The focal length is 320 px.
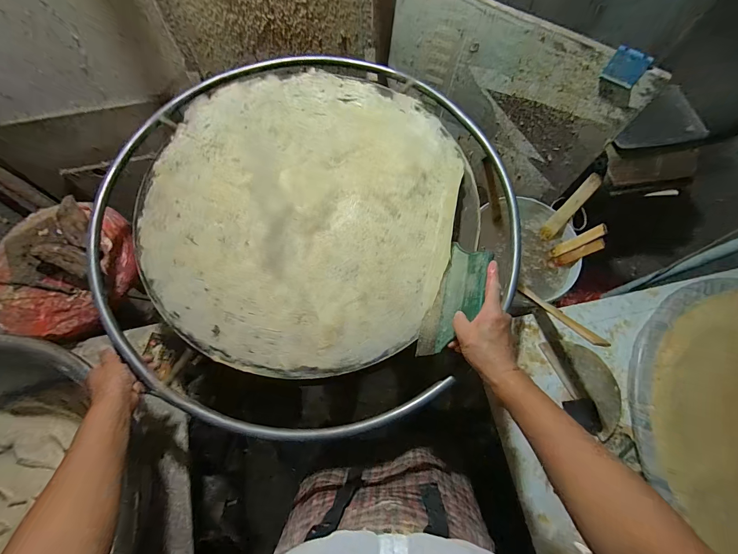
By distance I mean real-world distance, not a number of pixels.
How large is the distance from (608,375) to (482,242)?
402 millimetres

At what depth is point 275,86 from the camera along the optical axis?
68.2 centimetres

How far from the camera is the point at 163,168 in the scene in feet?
2.021

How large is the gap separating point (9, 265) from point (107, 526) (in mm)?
698

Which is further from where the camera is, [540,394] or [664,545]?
[540,394]

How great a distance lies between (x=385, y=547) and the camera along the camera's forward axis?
25.9cm

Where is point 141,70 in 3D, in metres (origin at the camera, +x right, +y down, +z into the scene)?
(-0.584, -0.531, 0.812)

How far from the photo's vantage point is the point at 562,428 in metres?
0.343

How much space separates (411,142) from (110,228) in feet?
2.378

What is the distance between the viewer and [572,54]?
66.7 centimetres

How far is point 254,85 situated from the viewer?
681 millimetres

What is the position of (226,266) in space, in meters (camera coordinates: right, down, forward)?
(-0.253, -0.019, 0.559)

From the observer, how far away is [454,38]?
765mm

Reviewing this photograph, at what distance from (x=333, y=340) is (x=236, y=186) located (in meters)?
0.355

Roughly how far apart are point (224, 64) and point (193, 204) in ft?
1.647

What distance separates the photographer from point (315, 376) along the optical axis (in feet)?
1.677

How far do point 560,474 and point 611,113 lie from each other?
76.3 cm

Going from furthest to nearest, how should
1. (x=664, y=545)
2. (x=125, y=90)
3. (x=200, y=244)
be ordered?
(x=125, y=90), (x=200, y=244), (x=664, y=545)

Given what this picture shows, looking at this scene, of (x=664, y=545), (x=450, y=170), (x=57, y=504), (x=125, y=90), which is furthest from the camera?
(x=125, y=90)

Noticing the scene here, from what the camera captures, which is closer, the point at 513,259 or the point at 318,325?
the point at 318,325

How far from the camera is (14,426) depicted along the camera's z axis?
64.5 cm

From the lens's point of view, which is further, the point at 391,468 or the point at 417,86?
the point at 417,86

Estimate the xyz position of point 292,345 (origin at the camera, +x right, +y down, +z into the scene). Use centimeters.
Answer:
(-12.6, 11.2, 52.0)
